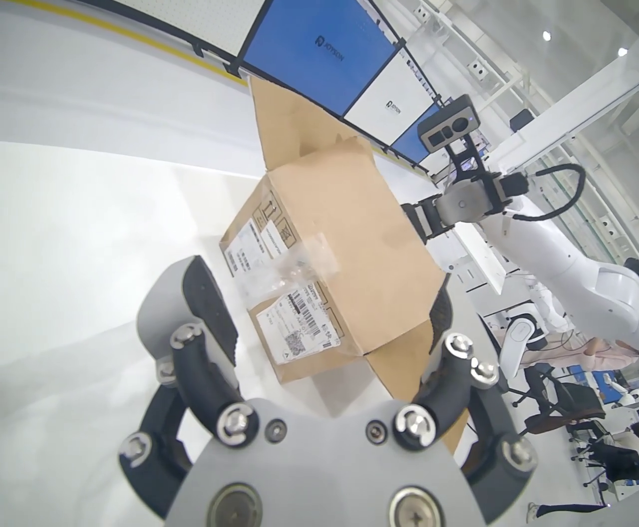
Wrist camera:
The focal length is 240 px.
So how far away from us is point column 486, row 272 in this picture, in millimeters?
That's 1609 mm.
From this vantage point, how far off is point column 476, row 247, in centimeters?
It's 182.1 cm away.
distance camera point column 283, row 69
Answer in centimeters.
Estimated at 218.3 cm.
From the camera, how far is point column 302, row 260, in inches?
11.0 in or so.
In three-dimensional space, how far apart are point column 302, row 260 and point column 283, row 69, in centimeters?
Estimated: 267.3 cm.
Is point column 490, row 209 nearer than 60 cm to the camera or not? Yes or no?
Yes
